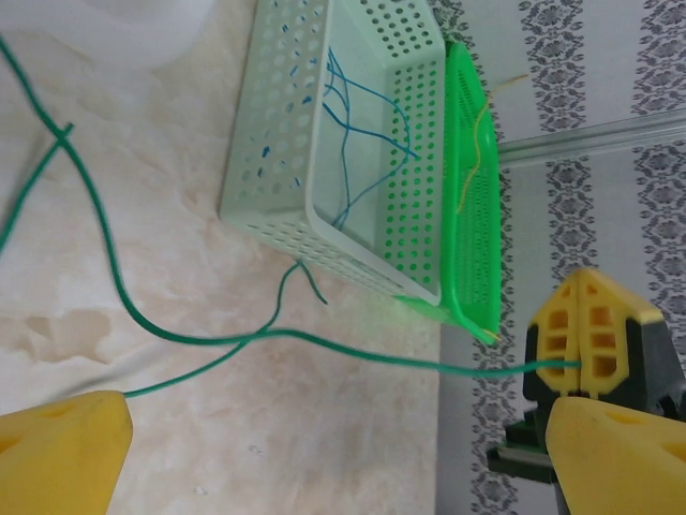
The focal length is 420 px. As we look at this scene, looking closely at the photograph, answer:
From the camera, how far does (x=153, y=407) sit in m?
0.238

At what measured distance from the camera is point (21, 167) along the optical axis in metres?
0.188

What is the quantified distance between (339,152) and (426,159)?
0.375 feet

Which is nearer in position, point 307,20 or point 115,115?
point 115,115

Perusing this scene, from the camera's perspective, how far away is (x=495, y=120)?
29.36 inches

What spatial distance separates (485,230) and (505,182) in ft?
0.602

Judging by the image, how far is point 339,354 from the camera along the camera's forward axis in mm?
418

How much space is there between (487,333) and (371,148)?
0.289 meters

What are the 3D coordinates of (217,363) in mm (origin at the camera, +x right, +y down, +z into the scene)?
(-79, 68, 280)

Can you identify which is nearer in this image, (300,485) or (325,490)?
(300,485)

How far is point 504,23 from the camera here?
1.816ft

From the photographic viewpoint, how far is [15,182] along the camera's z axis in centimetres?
18.6

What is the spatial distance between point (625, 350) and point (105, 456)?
0.639 feet

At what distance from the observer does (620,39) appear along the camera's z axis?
55.9 centimetres

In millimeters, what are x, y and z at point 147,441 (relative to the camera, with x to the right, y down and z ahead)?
(-105, 101, 233)

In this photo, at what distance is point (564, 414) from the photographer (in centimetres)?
8.9

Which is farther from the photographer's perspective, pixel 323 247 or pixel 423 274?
pixel 423 274
